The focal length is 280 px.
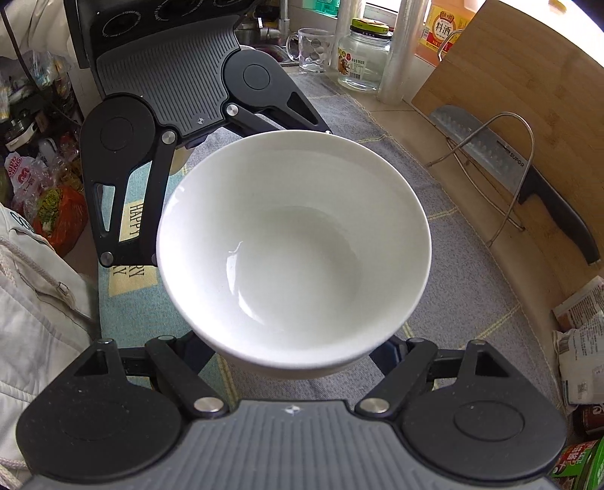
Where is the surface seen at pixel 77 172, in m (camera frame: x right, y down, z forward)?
(-1.345, -0.541, 1.324)

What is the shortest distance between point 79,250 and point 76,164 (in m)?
0.656

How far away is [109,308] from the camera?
0.216m

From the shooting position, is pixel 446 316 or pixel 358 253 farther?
pixel 446 316

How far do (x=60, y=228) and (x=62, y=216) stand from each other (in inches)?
2.50

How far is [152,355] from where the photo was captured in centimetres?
7.8

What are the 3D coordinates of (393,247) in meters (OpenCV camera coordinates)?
(0.043, -0.005, 0.113)

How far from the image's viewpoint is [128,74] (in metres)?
0.098

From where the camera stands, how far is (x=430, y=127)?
432 mm

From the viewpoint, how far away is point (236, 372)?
19.9 cm

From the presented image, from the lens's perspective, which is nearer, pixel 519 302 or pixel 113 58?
pixel 113 58

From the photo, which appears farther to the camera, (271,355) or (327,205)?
(327,205)

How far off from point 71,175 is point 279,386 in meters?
1.833

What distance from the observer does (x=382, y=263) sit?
11.8cm

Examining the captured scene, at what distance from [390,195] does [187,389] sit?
0.349ft

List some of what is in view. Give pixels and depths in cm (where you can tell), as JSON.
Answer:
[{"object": "wooden board", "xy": [510, 75]}, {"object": "cleaver", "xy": [491, 158], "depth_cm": 26.5}, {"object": "glass jar", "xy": [362, 57]}]

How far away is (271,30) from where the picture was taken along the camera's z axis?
0.592 metres

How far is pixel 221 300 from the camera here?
0.373 feet
